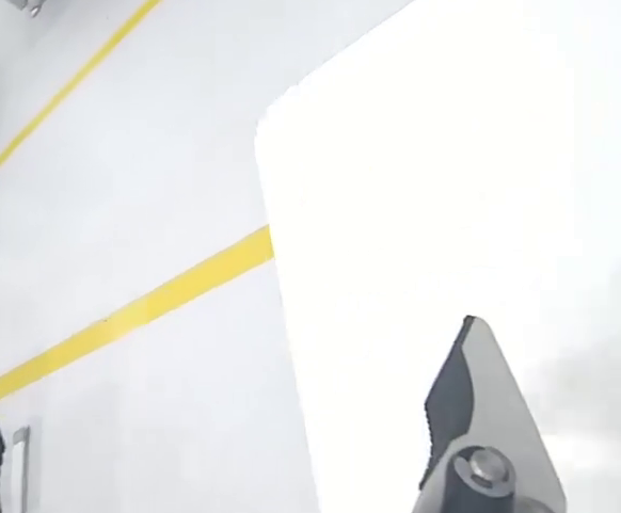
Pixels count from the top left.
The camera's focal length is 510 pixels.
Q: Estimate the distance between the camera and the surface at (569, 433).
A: 0.3m
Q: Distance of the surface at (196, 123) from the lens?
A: 1.7m
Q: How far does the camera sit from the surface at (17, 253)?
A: 2.1m
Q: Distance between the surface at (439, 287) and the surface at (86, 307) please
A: 1.5m
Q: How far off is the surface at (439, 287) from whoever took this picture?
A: 0.4m
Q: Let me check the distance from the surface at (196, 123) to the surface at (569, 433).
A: 1.6m
